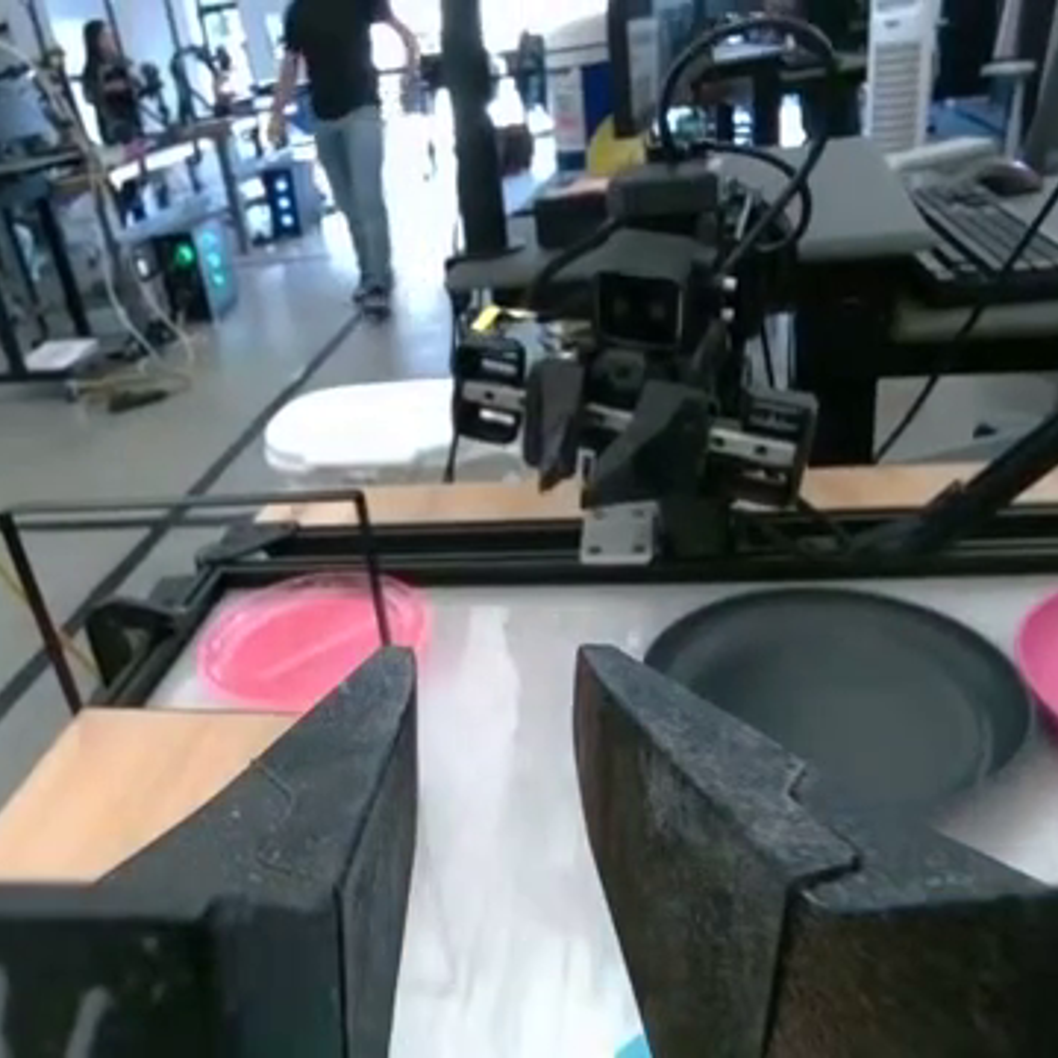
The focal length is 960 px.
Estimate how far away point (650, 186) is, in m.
0.496
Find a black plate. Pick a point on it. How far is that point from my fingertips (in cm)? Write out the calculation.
Where the fingertips would meet: pixel (504, 704), depth ≈ 11.0 cm
Black plate: pixel (850, 671), depth ≈ 55.4 cm
Forward = object depth − fingertip depth = 55.4 − 11.0 = 44.4 cm
Right of the fingertips ≈ 24.4 cm
Down from the fingertips ≈ 5.9 cm
Total distance = √(forward² + right² + down²) = √(44.4² + 24.4² + 5.9²) = 51.0 cm
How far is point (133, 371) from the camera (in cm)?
420.4
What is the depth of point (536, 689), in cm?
59.3
